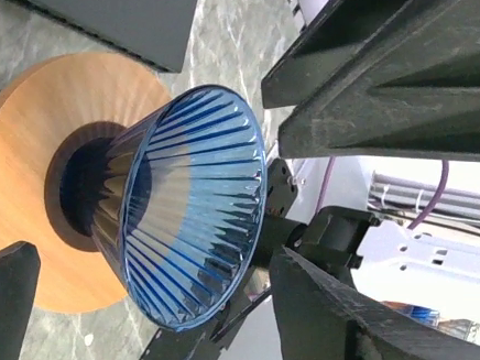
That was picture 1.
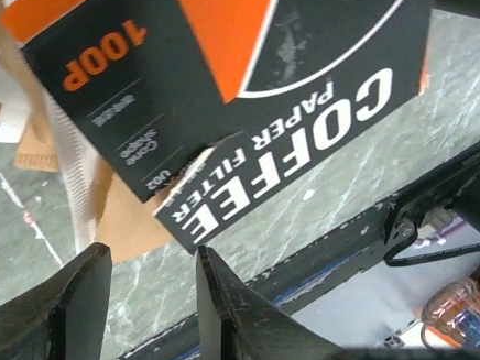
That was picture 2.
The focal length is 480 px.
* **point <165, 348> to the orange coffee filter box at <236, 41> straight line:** 31.5 cm.
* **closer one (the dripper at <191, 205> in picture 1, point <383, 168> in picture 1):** The dripper at <191, 205> in picture 1.
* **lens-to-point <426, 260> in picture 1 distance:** 42.3 cm.
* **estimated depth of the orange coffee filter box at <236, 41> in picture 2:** 14.3 cm.
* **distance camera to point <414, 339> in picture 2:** 89.4 cm.
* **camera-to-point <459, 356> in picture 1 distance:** 7.1 cm.
